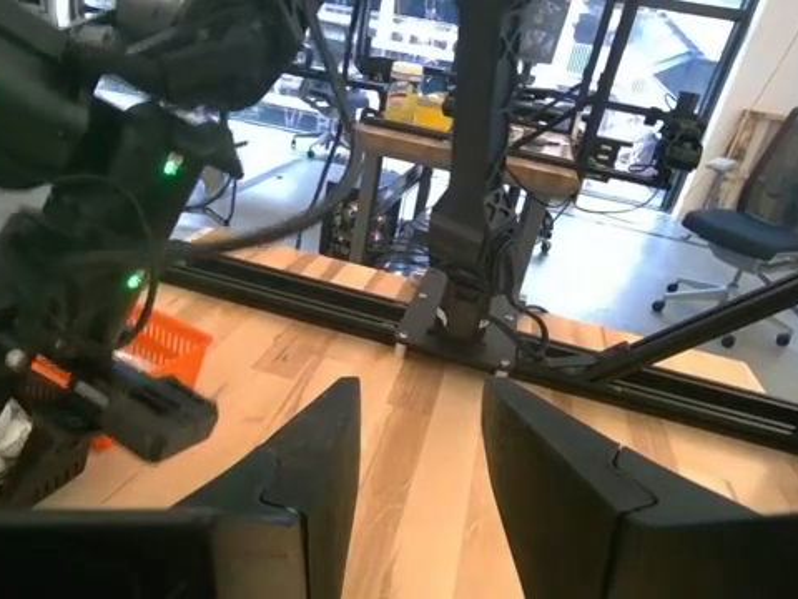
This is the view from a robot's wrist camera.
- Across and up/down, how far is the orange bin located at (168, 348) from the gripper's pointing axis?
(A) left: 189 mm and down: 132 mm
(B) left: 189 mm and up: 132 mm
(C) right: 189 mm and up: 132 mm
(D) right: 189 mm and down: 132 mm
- (A) left: 189 mm and down: 132 mm
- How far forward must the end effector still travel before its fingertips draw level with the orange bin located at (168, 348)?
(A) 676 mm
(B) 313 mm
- (B) 313 mm
